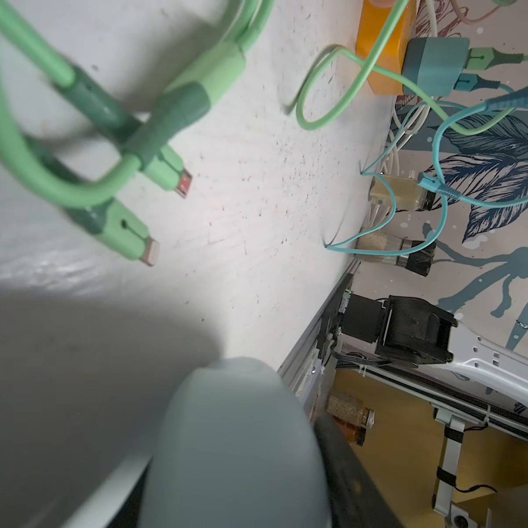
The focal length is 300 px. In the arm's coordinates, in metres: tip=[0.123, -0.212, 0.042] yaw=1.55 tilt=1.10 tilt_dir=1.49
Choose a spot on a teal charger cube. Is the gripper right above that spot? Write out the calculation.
Teal charger cube: at (436, 57)
Where the gripper would land: (175, 387)
Offset right in the picture ≈ 0.280 m
Offset up in the picture ≈ 0.104 m
Picture right, in the arm's axes = (cos(yaw), sin(yaw)) = (cos(1.55), sin(1.55)) = (0.021, 1.000)
Picture up, in the arm's axes = (-sin(yaw), cos(yaw)) = (-1.000, 0.021)
Move = offset right × picture right + offset up × picture up = 0.280 × (0.021, 1.000) + 0.104 × (-1.000, 0.021) = (-0.098, 0.282) m
Goal = tip + move = (0.123, -0.212) + (-0.098, 0.282) = (0.025, 0.070) m
Distance to move = √((-0.098)² + 0.282²) = 0.299 m
Lined up (within 0.02 m)? 0.299 ≥ 0.02, so no
